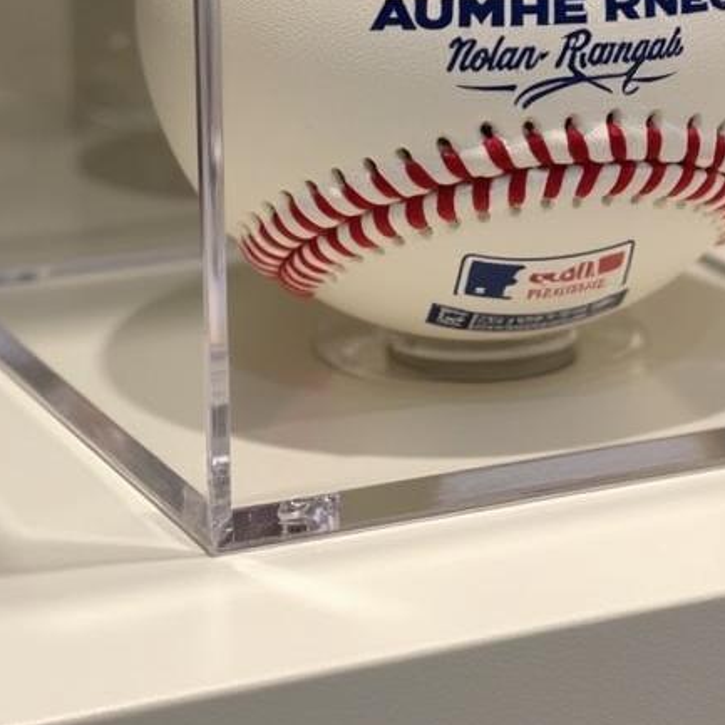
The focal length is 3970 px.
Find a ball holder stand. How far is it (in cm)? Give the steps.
Pixel: (473, 359)
Opposite edges: (315, 352), (642, 352)
Span in the image = 642 − 315 = 327 px
True span ≈ 3.7 cm
Depth = focal length × true span ÷ span in the image = 3970 × 3.7 ÷ 327 = 44.9 cm
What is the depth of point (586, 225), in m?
0.41
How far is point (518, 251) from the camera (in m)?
0.41
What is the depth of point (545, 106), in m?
0.40
